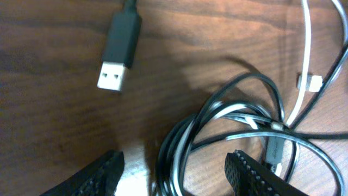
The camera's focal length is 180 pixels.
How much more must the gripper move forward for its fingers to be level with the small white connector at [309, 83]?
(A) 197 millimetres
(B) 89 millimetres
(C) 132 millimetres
B
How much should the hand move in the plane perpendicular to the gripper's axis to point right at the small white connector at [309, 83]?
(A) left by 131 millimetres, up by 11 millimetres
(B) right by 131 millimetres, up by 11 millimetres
B
